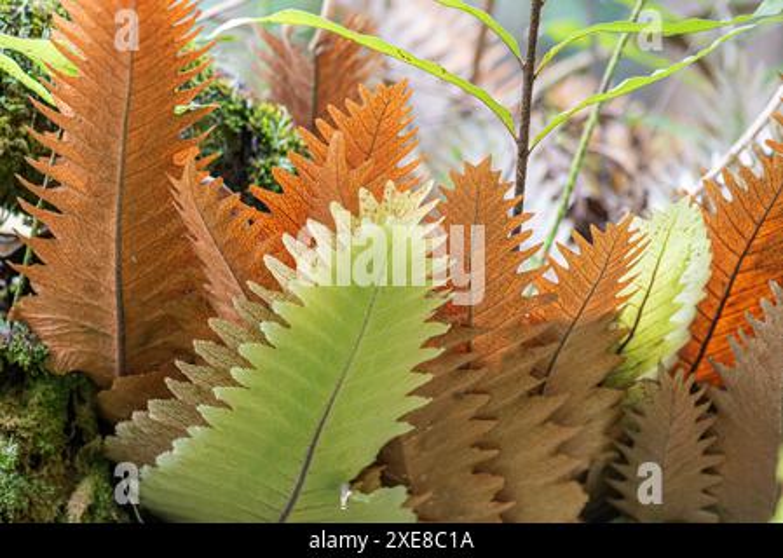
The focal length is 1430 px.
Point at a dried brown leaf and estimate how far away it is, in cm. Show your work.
Position in the image: (672, 452)
Edges: (668, 522), (670, 375)
Span in pixels = sqrt((670 - 668)^2 + (522 - 375)^2) = 147 px
Real span: about 11.5 cm
Depth = focal length * real span / span in pixels = 1430 * 11.5 / 147 = 111.9 cm
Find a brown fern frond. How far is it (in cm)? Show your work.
Position in the image: (473, 354)
Edges: (452, 518), (490, 163)
Span in pixels = sqrt((490 - 452)^2 + (518 - 163)^2) = 357 px
Real span: about 26.4 cm
Depth = focal length * real span / span in pixels = 1430 * 26.4 / 357 = 105.7 cm
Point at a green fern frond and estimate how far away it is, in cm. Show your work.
Position in the image: (313, 387)
Edges: (225, 520), (421, 196)
Span in pixels = sqrt((421 - 225)^2 + (520 - 196)^2) = 379 px
Real span: about 26.4 cm
Depth = focal length * real span / span in pixels = 1430 * 26.4 / 379 = 99.6 cm
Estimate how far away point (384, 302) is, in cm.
96.0
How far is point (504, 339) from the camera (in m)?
1.077
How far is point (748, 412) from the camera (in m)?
1.123
